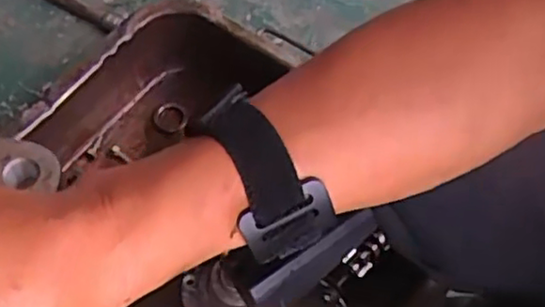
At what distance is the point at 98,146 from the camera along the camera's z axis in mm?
761

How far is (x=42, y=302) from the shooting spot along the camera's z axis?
0.668 ft

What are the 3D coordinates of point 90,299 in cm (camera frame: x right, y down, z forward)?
(-5.8, 4.7, 21.4)

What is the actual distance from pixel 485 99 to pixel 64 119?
554mm

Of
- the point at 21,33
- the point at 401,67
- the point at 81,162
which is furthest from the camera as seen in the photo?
the point at 21,33

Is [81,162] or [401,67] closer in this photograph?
[401,67]

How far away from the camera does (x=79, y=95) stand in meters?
0.713

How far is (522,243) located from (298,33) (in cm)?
57.8

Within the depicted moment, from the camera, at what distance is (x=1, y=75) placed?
81.3 cm

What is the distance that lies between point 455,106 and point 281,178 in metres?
0.076

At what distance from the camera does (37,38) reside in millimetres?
840

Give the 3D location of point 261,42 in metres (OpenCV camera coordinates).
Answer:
(-0.012, -0.124, 0.743)

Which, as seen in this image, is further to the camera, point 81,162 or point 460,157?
point 81,162

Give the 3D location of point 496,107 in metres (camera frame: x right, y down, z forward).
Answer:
(0.091, -0.019, 0.274)

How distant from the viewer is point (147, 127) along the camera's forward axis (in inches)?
30.78

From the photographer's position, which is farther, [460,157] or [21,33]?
[21,33]

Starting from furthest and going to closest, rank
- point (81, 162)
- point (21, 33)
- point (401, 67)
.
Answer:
point (21, 33)
point (81, 162)
point (401, 67)

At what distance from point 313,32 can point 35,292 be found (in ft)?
2.391

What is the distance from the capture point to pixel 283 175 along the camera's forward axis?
0.249 metres

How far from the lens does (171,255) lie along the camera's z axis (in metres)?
0.232

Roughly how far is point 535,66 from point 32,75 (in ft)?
2.215

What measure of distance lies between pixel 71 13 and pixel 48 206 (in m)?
0.688

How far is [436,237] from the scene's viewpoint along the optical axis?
368mm
